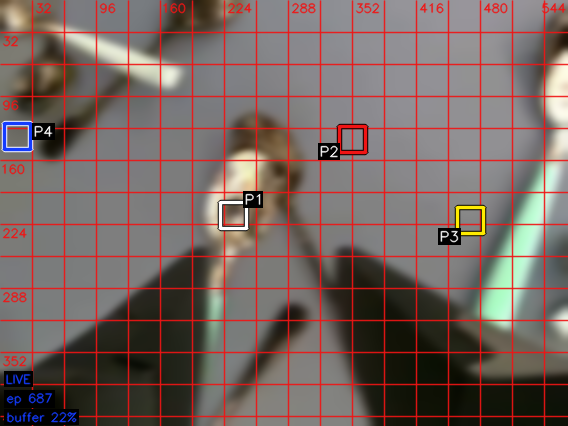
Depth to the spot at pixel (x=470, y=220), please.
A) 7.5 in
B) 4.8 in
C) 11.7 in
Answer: C
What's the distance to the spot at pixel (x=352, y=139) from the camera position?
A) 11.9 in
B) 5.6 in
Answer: A
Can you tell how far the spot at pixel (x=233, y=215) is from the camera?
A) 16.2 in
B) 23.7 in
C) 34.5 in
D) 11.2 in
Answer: D
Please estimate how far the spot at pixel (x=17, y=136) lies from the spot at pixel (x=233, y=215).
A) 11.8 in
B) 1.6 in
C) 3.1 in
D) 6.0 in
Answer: D
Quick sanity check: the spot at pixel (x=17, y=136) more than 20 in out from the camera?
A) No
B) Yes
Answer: A
